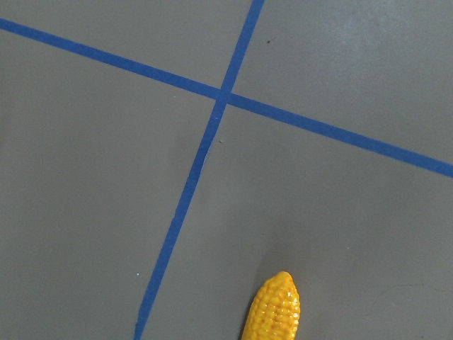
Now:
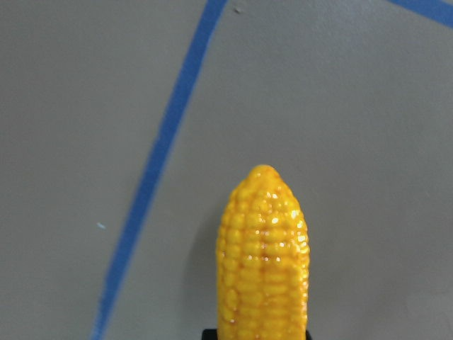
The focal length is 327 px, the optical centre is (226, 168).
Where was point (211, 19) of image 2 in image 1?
[204, 143]
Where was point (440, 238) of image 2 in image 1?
[361, 278]
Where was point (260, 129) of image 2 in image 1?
[236, 208]
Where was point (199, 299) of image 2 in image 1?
[202, 324]
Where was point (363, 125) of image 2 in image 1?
[301, 204]
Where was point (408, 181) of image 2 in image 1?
[334, 240]
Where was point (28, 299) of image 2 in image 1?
[90, 325]
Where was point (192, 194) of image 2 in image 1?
[195, 251]
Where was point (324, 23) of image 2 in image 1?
[272, 143]
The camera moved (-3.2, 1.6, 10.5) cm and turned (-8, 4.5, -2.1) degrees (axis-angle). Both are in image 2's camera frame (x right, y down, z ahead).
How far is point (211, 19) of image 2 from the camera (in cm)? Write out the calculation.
Same point in image 1: (204, 143)
Lens distortion: small
Corrected for the turn = (204, 143) rotated by (8, -4.5, 2.1) degrees = (179, 95)
Parallax in y = 95 − 19 = 76 px
Pixels from centre = 95 − 168 = -73 px
Depth = (focal length × move down − pixels from centre × move ahead) ÷ parallax = (327 × 1.6 − (-73) × 10.5) ÷ 76 = (523.2 − (-766.5)) ÷ 76 = 1289.7 ÷ 76 = 17.0 cm
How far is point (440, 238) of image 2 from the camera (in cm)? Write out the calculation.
Same point in image 1: (361, 278)
Lens distortion: small
Corrected for the turn = (361, 278) rotated by (8, -4.5, 2.1) degrees = (325, 231)
Parallax in x = 325 − 440 = -115 px
Pixels from centre = 325 − 226 = 99 px
Depth = (focal length × move right − pixels from centre × move ahead) ÷ parallax = (327 × (-3.2) − 99 × 10.5) ÷ (-115) = (-1046.4 − 1039.5) ÷ (-115) = -2085.9 ÷ (-115) = 18.1 cm
